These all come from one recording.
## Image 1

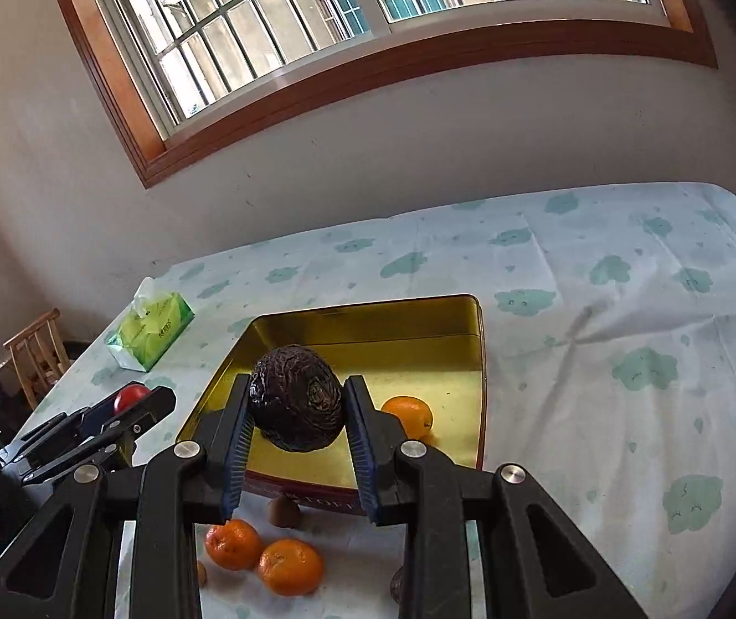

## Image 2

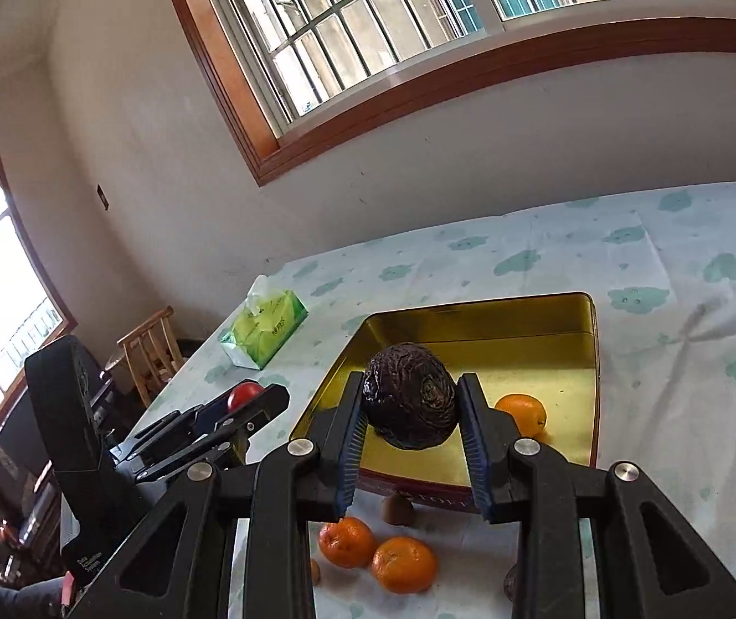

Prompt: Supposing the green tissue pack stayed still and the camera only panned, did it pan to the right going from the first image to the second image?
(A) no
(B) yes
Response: A

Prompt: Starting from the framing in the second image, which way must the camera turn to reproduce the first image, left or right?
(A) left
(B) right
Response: B

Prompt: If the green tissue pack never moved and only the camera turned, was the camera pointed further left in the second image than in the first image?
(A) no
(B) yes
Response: B

